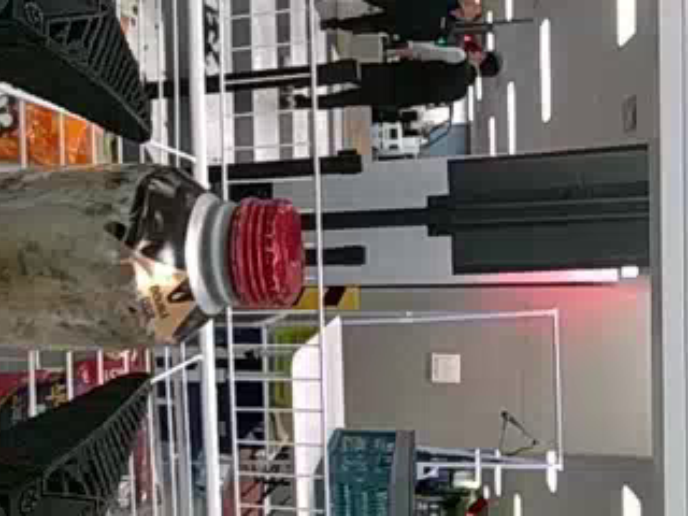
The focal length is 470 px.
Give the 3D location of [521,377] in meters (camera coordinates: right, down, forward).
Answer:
(0.745, 0.502, 1.966)

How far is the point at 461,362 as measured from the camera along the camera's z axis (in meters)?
2.015

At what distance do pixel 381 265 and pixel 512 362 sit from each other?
689mm

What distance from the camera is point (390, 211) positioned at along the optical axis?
1293mm

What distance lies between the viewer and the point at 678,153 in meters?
0.320

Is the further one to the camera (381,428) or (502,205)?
(381,428)

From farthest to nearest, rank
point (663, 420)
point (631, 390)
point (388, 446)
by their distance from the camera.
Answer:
point (631, 390)
point (388, 446)
point (663, 420)

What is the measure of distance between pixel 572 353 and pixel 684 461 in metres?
1.768

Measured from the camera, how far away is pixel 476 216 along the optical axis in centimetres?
126.1

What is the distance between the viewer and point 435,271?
205.7 cm

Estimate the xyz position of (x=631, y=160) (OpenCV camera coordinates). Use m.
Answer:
(0.796, -0.272, 1.294)

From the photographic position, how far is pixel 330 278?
213.8cm

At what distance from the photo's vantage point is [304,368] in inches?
44.33

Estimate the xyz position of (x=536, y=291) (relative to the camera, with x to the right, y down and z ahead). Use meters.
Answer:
(0.806, 0.140, 1.962)

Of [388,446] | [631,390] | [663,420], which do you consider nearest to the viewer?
[663,420]

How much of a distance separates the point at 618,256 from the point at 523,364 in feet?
2.693

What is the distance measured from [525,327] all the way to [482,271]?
72.3 centimetres

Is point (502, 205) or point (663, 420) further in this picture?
point (502, 205)

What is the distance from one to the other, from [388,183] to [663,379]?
1798mm

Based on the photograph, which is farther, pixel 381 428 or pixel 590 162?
pixel 381 428

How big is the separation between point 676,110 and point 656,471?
258 mm

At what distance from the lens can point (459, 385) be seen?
2.019 metres

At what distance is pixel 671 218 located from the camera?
0.322 meters
